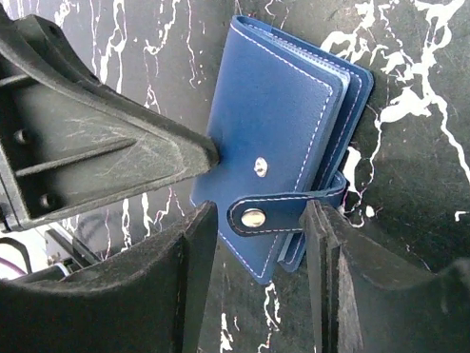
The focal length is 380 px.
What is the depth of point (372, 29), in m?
0.140
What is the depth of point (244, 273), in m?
0.216
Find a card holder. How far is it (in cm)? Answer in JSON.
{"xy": [290, 100], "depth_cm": 14.5}
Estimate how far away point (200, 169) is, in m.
0.171
